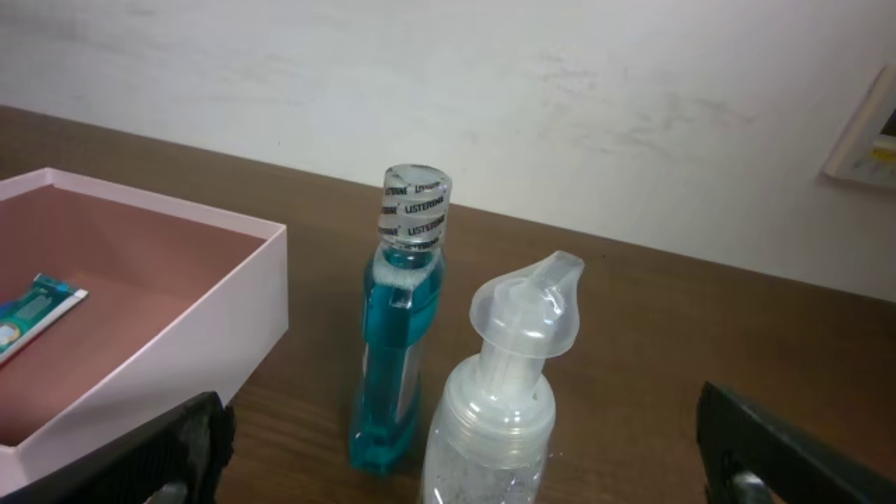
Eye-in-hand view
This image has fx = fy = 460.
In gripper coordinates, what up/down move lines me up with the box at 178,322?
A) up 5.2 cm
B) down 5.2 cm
B) down 5.2 cm

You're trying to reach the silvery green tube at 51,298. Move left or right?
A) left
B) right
A) left

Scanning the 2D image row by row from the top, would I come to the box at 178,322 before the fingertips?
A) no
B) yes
B) yes

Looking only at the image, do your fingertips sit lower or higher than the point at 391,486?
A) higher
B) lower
A) higher

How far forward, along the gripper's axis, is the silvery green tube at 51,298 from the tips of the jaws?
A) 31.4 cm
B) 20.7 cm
B) 20.7 cm

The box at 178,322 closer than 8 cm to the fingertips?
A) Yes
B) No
B) No

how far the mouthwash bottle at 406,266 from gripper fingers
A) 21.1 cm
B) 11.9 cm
B) 11.9 cm

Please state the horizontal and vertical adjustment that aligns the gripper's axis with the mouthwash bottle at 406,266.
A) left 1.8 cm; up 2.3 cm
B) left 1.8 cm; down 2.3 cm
B) left 1.8 cm; down 2.3 cm

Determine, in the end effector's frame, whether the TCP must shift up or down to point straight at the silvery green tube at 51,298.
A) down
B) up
A) down

